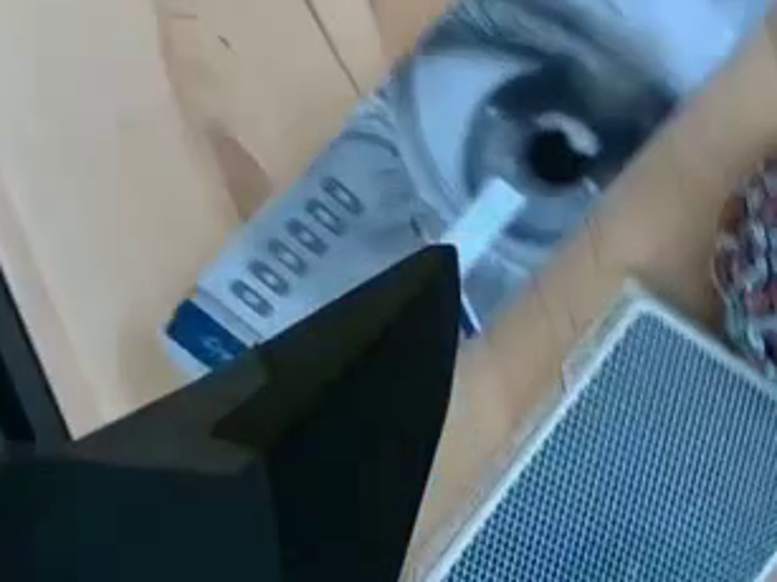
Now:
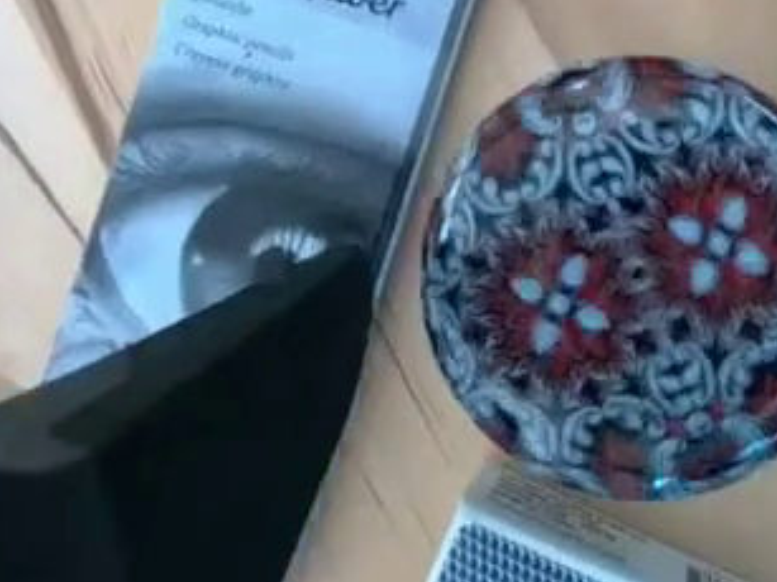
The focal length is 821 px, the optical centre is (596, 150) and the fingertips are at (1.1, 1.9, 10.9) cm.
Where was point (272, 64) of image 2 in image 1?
out of view
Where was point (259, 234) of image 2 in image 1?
[547, 111]
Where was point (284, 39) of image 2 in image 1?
out of view
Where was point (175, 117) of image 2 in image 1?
out of view
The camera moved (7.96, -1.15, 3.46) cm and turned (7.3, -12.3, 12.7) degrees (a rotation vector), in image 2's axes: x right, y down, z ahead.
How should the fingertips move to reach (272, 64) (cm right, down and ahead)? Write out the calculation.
Match in image 1: out of view, so can't triangulate
Estimated depth ~ 14.8 cm
Right of the camera = (x - centre x) * depth / focal length = (272 - 596) * 14.8 / 821 = -5.8 cm
Down from the camera = (y - centre y) * depth / focal length = (64 - 150) * 14.8 / 821 = -1.6 cm
Offset = (right, down, depth) - fingertips = (-5.8, -1.6, 14.8) - (1.1, 1.9, 10.9) = (-6.9, -3.5, 3.9) cm
Would the fingertips close on that exact spot? no
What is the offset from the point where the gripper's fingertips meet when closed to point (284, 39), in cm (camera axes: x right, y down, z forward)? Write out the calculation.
Match in image 1: out of view, so can't triangulate
Estimated depth ~ 14.8 cm
Right of the camera = (x - centre x) * depth / focal length = (284 - 596) * 14.8 / 821 = -5.6 cm
Down from the camera = (y - centre y) * depth / focal length = (39 - 150) * 14.8 / 821 = -2.0 cm
Offset = (right, down, depth) - fingertips = (-5.6, -2.0, 14.8) - (1.1, 1.9, 10.9) = (-6.7, -3.9, 3.9) cm
Would the fingertips close on that exact spot? no
